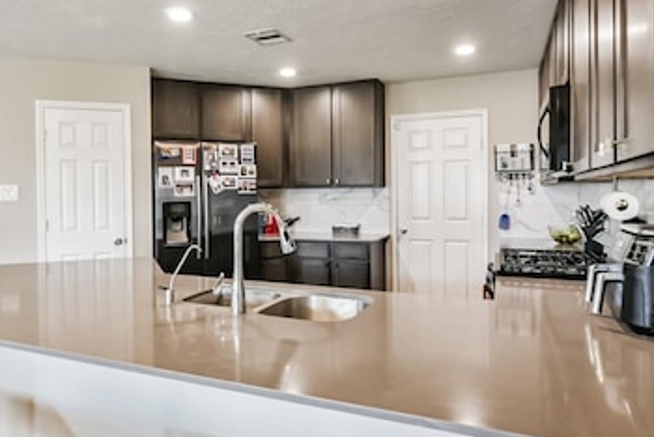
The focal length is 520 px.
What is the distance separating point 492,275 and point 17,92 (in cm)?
366

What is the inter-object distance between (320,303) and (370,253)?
2.69 meters

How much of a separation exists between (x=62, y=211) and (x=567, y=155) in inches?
137

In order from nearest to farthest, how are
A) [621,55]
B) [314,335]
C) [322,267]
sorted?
[621,55]
[314,335]
[322,267]

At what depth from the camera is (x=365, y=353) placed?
136 cm

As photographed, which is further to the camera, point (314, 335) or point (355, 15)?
point (355, 15)

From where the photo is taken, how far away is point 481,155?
471 cm

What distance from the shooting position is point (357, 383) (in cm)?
116

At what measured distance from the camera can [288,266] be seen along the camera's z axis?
4949 millimetres

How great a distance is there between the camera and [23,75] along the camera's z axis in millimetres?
3709

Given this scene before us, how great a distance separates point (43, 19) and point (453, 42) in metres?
2.62

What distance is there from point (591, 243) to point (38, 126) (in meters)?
3.82

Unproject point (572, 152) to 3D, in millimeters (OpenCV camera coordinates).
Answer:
(997, -279, 2170)

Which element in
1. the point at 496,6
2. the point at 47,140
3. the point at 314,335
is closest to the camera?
the point at 314,335

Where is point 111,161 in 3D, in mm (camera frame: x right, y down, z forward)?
(-1734, -461, 4002)

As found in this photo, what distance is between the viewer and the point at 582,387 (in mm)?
1164

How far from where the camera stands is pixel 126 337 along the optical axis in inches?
58.3

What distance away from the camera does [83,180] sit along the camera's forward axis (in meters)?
3.95

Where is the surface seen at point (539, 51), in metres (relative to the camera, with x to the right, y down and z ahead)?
(1.55, -1.24, 3.83)

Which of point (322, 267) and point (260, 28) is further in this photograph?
point (322, 267)

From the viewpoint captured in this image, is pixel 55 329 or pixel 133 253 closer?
pixel 55 329

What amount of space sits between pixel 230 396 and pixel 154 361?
1.02 ft

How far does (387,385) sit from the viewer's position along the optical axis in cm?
115
